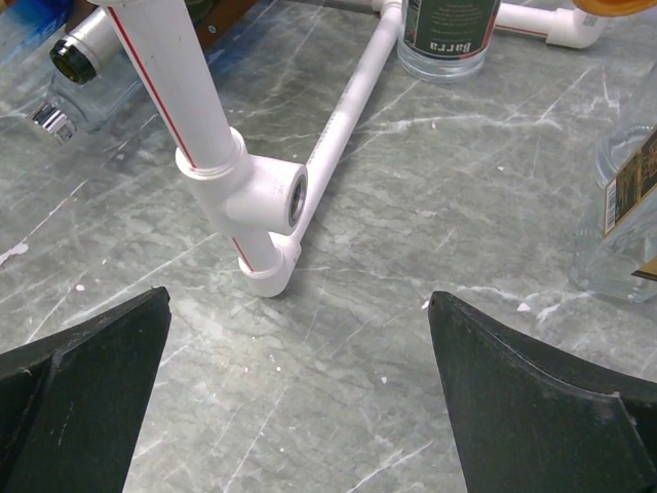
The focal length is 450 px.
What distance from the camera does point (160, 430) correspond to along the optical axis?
319 millimetres

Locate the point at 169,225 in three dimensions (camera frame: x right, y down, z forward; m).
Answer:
(-0.145, -0.019, 0.400)

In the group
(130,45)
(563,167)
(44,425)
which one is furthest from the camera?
(563,167)

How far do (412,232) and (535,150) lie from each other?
0.148 m

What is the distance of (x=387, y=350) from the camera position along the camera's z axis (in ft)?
1.111

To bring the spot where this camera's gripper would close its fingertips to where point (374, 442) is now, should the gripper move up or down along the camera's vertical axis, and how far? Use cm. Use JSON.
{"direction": "down", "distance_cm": 11.7}

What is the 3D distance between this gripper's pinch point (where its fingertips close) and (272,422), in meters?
0.203

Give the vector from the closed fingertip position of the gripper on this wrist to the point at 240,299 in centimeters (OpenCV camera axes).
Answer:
(-6.1, 2.5, 21.4)

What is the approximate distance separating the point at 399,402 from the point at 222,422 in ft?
0.424

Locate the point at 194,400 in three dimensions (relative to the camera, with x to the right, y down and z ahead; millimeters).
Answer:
(-100, 114, 328)

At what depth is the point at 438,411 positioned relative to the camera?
0.317m

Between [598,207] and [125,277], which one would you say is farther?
[125,277]

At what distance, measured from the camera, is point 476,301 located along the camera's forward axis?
1.160 ft

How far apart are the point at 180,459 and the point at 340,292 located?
16.9 centimetres

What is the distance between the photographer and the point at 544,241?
37.4cm

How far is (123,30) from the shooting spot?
5.39 inches

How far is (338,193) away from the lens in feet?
1.336

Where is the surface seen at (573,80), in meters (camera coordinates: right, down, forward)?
(0.249, -0.169, 0.457)

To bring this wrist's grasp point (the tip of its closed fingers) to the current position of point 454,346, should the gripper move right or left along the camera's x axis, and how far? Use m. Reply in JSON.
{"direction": "right", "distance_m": 0.045}

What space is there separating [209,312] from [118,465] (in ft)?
0.827

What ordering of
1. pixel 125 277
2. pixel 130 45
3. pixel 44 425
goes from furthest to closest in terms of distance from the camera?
pixel 125 277 > pixel 130 45 > pixel 44 425

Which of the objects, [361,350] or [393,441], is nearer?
[393,441]

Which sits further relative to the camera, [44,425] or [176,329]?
[176,329]

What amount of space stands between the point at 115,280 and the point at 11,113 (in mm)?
266

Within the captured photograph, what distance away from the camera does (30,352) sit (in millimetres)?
90

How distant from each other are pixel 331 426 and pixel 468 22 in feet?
1.187

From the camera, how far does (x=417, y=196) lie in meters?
0.401
